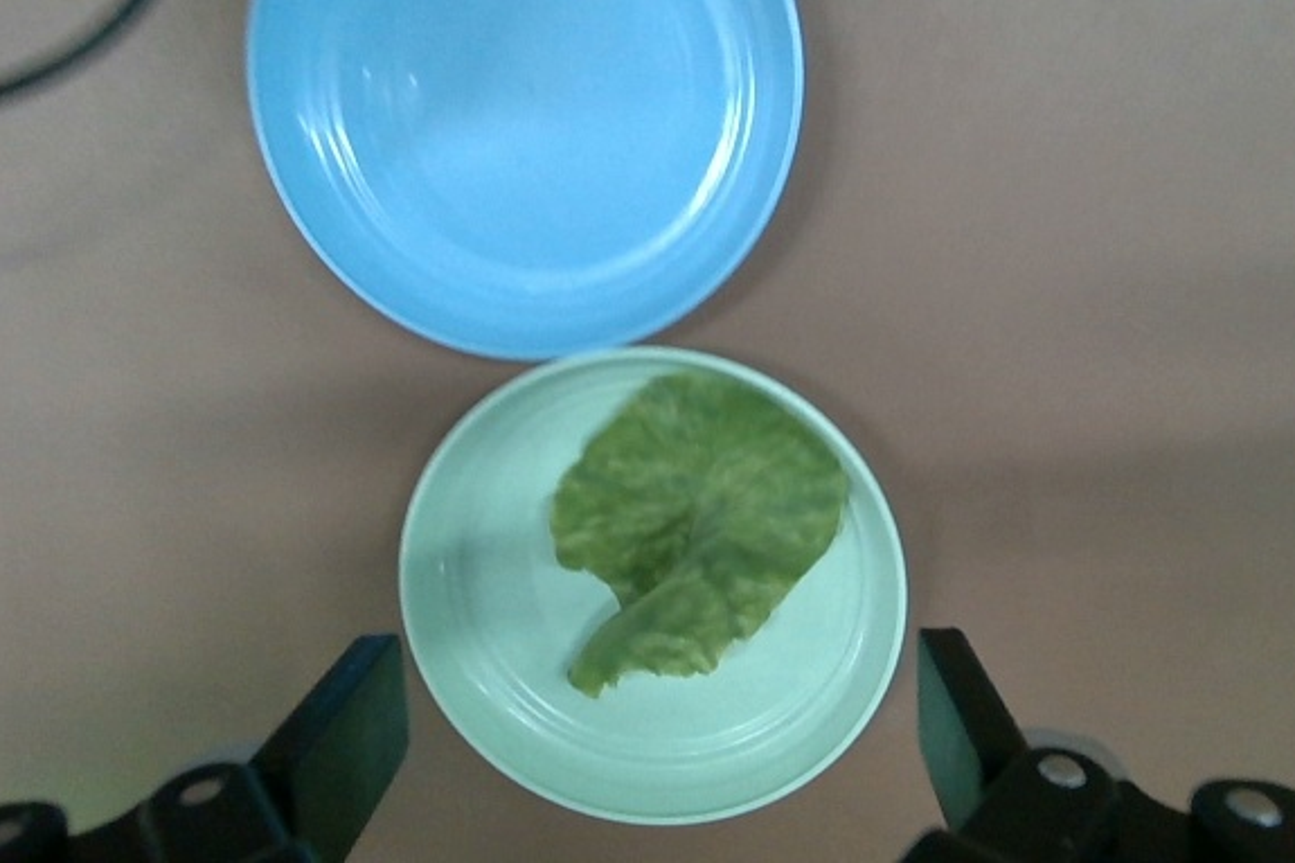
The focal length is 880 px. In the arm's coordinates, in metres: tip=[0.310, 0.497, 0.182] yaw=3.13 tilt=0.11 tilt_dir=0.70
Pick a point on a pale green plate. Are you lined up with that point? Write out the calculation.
Pale green plate: pixel (658, 751)
Going straight down, the gripper lands at: (727, 398)
Offset right in the image ≈ -0.030 m
Offset up in the image ≈ -0.155 m
Image right, in the arm's axes = (cos(yaw), sin(yaw)) = (cos(3.13), sin(3.13)) = (-1.000, 0.012)
Image up, in the arm's axes = (-sin(yaw), cos(yaw)) = (-0.012, -1.000)
Move = offset right × image right + offset up × image up = -0.030 × (-1.000, 0.012) + (-0.155) × (-0.012, -1.000) = (0.032, 0.155) m
Target = tip + move = (0.310, 0.497) + (0.032, 0.155) = (0.342, 0.652) m
Length of the move = √(0.032² + 0.155²) = 0.158 m
Lined up (within 0.02 m)? 0.158 ≥ 0.02, so no
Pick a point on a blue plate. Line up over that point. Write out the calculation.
Blue plate: pixel (523, 41)
Going straight down, the gripper lands at: (727, 398)
Offset right in the image ≈ -0.076 m
Offset up in the image ≈ 0.133 m
Image right, in the arm's axes = (cos(yaw), sin(yaw)) = (cos(3.13), sin(3.13)) = (-1.000, 0.012)
Image up, in the arm's axes = (-sin(yaw), cos(yaw)) = (-0.012, -1.000)
Move = offset right × image right + offset up × image up = -0.076 × (-1.000, 0.012) + 0.133 × (-0.012, -1.000) = (0.074, -0.134) m
Target = tip + move = (0.310, 0.497) + (0.074, -0.134) = (0.384, 0.363) m
Length of the move = √(0.074² + (-0.134)²) = 0.153 m
Lined up already (within 0.02 m)? 0.153 ≥ 0.02, so no
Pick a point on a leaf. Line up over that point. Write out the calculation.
Leaf: pixel (703, 501)
Going straight down, the gripper lands at: (727, 398)
Offset right in the image ≈ -0.010 m
Offset up in the image ≈ -0.043 m
Image right, in the arm's axes = (cos(yaw), sin(yaw)) = (cos(3.13), sin(3.13)) = (-1.000, 0.012)
Image up, in the arm's axes = (-sin(yaw), cos(yaw)) = (-0.012, -1.000)
Move = offset right × image right + offset up × image up = -0.010 × (-1.000, 0.012) + (-0.043) × (-0.012, -1.000) = (0.011, 0.043) m
Target = tip + move = (0.310, 0.497) + (0.011, 0.043) = (0.321, 0.540) m
Length of the move = √(0.011² + 0.043²) = 0.044 m
Lined up already (within 0.02 m)? 0.044 ≥ 0.02, so no
